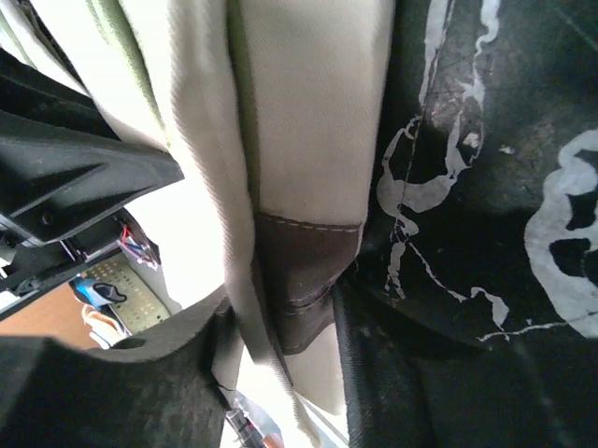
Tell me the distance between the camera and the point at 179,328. 85 millimeters
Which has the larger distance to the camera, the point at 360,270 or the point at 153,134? The point at 153,134
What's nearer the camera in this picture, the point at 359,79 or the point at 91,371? The point at 91,371
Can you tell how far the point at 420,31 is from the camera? 72 millimeters
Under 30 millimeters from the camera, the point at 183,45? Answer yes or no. No
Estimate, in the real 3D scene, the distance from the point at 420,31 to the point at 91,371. 78 millimeters
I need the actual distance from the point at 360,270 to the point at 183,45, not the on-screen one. 93 millimeters
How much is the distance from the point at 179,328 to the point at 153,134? 106 millimeters
